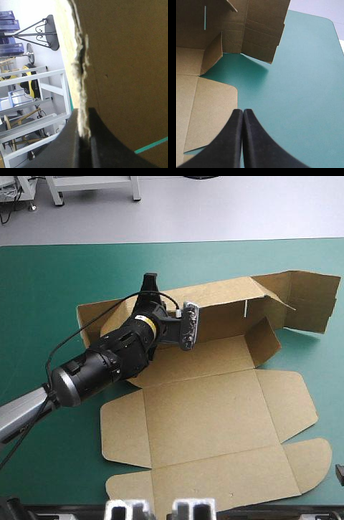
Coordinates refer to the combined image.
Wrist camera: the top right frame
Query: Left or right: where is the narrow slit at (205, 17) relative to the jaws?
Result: left
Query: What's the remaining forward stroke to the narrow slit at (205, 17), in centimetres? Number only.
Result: 28.1
